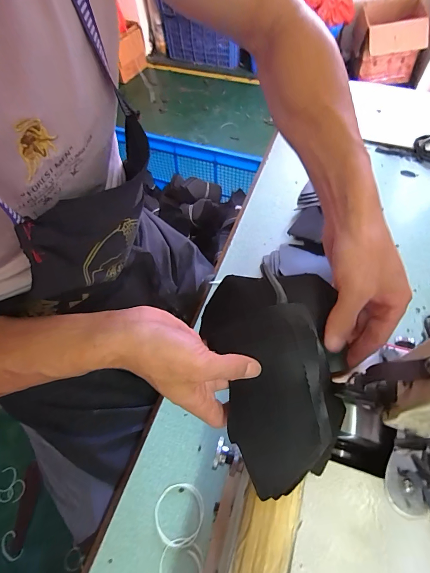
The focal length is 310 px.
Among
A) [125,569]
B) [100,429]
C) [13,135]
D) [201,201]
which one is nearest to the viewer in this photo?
[13,135]

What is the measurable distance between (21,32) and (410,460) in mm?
397

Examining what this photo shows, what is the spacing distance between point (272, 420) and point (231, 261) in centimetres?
31.4

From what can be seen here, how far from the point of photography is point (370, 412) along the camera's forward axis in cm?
29.1

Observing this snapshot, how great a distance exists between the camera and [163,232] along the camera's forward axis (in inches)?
20.07

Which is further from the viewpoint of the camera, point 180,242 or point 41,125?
point 180,242

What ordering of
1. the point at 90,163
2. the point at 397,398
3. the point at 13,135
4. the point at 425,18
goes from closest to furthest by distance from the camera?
the point at 13,135 → the point at 397,398 → the point at 90,163 → the point at 425,18

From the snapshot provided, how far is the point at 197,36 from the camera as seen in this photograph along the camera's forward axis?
233.1 centimetres

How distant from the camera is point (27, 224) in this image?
21.6 cm

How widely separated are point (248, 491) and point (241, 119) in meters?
2.308

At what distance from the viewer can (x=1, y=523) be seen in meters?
1.141

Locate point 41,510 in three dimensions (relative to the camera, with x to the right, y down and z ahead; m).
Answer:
(-0.609, 0.785, 1.095)

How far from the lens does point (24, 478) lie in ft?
3.777

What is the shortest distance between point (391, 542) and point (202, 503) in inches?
8.30

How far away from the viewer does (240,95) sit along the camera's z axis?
2.243 m

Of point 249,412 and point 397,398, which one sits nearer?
point 397,398

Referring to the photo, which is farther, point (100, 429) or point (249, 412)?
point (100, 429)

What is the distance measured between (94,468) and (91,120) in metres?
0.409

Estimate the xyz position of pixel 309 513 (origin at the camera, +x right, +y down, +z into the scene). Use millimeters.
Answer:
(74, 178, 245)

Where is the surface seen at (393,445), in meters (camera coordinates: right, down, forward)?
(0.154, 0.138, 0.270)

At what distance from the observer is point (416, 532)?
0.790 feet

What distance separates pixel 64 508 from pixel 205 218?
2.853 feet

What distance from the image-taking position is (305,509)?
24.6 cm
